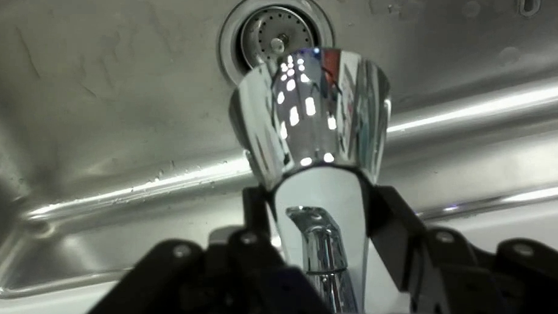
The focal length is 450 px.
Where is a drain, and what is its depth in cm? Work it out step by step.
Position in the image: (277, 24)
Opposite edges: (218, 49), (320, 9)
Span in pixels = √((320 - 218)² + (49 - 9)²) = 110 px
True span ≈ 10.6 cm
Distance from the camera = focal length · true span / span in pixels = 450 · 10.6 / 110 = 43.4 cm
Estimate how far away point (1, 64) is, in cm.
47.4
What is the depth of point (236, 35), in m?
0.444
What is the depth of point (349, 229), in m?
0.155
